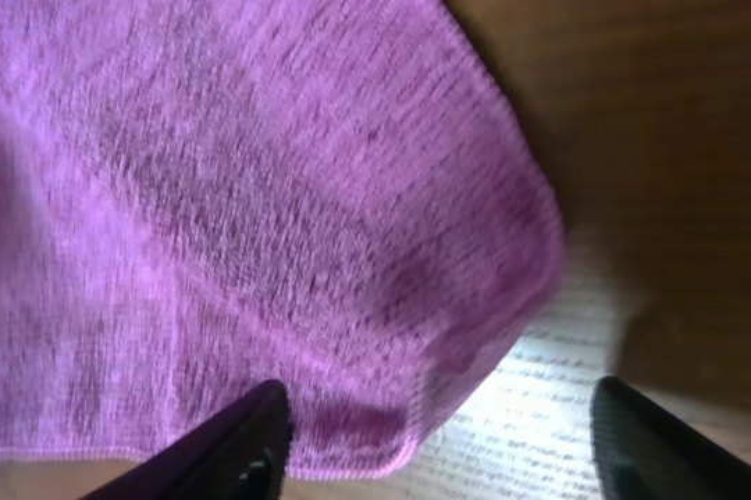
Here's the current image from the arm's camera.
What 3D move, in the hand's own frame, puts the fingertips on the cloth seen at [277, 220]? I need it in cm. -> Left 4.2 cm, then up 2.8 cm, then forward 4.1 cm.
